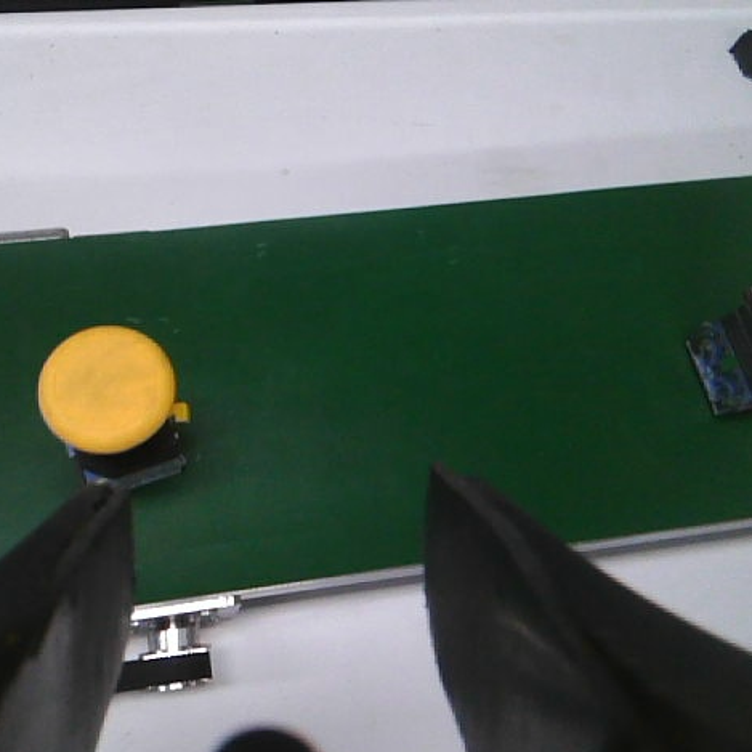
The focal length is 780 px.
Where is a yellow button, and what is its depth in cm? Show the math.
Pixel: (108, 377)
Edges: (39, 389), (175, 389)
Size in pixels = 175 - 39 = 136 px
Physical size ≈ 4.0 cm
Distance from the camera = focal length × physical size / size in pixels = 780 × 4.0 / 136 = 22.9 cm
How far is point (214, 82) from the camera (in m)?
0.439
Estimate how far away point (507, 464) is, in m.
0.297
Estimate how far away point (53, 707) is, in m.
0.083
